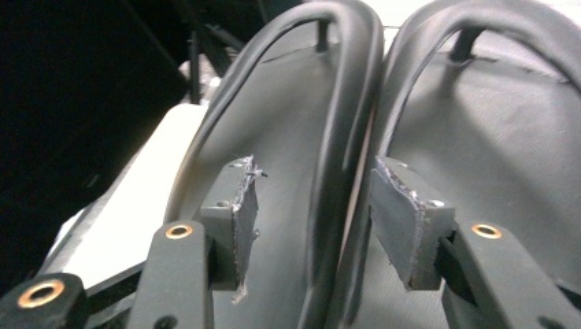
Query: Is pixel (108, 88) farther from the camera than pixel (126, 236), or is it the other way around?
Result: pixel (108, 88)
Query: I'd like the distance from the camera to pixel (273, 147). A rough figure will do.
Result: 20 cm
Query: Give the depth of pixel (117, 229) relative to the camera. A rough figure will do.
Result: 42 cm
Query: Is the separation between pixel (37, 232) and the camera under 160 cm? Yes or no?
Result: yes
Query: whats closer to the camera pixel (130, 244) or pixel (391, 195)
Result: pixel (391, 195)
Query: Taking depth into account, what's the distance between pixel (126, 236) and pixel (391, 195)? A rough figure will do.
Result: 43 cm
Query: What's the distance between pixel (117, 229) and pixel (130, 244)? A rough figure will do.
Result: 4 cm
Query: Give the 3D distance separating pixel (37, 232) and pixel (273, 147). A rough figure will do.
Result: 127 cm
